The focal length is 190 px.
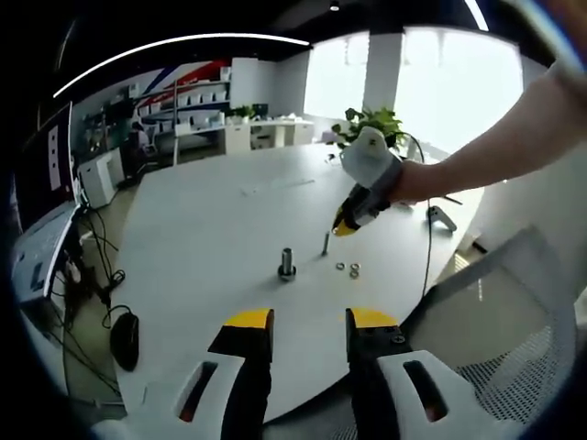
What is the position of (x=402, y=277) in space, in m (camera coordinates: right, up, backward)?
(0.201, -0.113, -0.370)

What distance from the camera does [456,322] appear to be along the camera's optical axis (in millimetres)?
266

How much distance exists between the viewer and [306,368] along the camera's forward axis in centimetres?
21.7

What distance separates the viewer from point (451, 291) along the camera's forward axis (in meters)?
0.316

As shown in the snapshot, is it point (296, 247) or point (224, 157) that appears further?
point (224, 157)

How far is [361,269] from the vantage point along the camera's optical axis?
0.386 metres

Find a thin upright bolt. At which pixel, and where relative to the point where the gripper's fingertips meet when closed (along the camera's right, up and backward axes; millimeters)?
[326, 243], offset (40, 11, -273)

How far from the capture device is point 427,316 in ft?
0.939

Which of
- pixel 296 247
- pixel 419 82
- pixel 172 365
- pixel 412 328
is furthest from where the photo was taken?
pixel 419 82

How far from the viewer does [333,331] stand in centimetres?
27.1

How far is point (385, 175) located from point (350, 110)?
0.846 m

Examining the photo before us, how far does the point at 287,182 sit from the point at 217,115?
296.0 centimetres

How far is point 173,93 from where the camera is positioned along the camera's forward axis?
3193 millimetres

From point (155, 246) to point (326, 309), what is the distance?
42.8cm

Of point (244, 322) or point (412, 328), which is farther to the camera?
point (412, 328)

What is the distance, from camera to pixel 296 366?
0.721 ft

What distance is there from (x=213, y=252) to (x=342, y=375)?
1.140 ft

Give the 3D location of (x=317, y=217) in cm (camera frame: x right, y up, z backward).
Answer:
(2.8, 1.8, -53.6)
